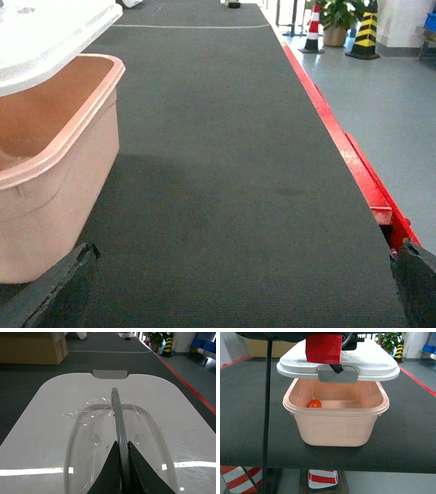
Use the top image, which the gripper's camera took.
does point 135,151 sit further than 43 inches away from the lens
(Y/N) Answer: N
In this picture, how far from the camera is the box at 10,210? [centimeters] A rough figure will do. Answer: approximately 28 centimeters
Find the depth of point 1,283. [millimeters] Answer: approximately 363 millimeters
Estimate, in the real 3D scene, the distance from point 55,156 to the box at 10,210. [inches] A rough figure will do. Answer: approximately 2 inches
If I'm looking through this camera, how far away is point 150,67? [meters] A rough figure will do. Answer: approximately 1.02 meters
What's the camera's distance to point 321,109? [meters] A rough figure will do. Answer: approximately 0.78 meters
